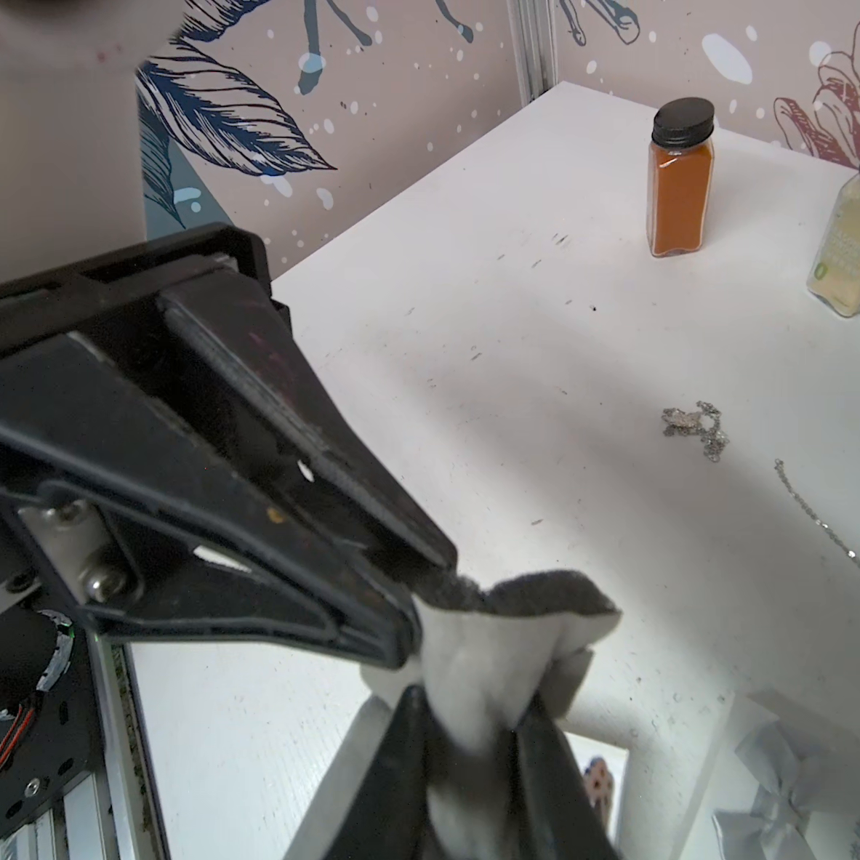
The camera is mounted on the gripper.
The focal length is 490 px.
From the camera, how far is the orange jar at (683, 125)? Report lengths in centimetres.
35.7 cm

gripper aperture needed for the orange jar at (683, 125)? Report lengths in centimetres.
4.6 cm

